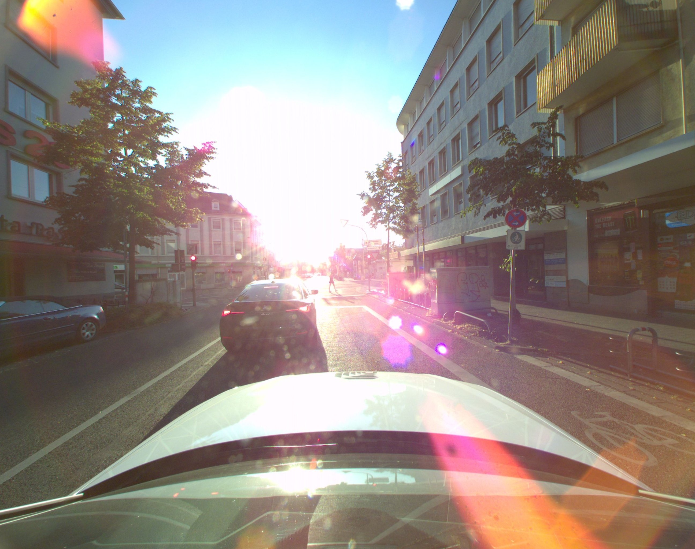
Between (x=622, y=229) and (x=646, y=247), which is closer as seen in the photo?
(x=646, y=247)

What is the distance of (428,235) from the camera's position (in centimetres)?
2073

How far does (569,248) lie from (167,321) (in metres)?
15.3

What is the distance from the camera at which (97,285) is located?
12.9 m

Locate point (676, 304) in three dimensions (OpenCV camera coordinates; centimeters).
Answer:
(822, 79, 659)

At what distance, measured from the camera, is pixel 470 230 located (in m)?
15.1

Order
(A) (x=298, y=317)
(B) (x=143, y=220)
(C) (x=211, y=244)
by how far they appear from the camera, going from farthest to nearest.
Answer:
1. (C) (x=211, y=244)
2. (B) (x=143, y=220)
3. (A) (x=298, y=317)

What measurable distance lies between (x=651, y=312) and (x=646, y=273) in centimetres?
105

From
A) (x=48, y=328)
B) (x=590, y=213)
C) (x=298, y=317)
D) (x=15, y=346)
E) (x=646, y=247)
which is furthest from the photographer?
(x=590, y=213)

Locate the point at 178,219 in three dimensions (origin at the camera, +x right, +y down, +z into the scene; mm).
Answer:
(-6564, -1973, 9807)

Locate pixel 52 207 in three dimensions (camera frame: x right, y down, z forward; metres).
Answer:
(-10.67, -2.29, 9.25)

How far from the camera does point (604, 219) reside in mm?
8150

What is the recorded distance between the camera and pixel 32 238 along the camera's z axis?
395 inches

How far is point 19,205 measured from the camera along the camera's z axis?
9.65 meters

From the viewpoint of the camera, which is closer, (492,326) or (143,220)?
(492,326)

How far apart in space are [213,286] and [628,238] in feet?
139

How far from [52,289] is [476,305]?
16.8m

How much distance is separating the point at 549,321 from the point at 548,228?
3901 mm

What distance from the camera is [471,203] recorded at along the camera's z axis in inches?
267

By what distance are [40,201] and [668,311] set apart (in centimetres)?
2245

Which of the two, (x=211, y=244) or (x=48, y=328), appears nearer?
(x=48, y=328)

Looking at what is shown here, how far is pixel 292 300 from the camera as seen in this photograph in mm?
4814

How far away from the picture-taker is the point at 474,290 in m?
9.04
